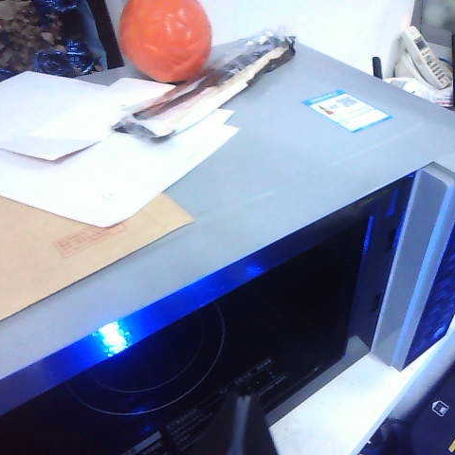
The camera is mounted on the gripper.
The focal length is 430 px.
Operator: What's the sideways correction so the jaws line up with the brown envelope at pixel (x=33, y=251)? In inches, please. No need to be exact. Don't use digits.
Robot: left: five inches
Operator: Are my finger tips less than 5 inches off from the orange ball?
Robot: no
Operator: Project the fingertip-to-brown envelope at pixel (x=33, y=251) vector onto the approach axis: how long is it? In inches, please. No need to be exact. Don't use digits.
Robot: five inches
